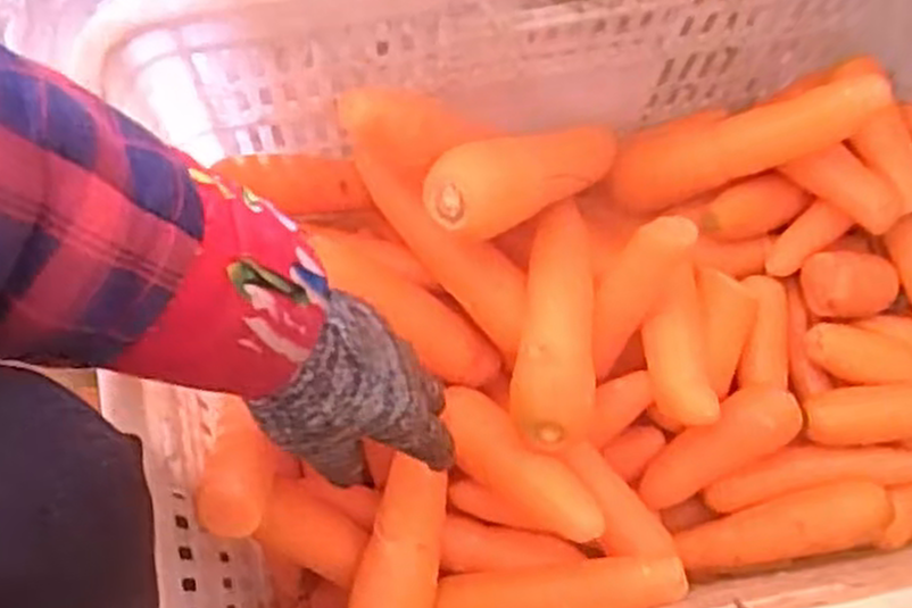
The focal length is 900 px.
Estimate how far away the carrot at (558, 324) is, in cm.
52.2
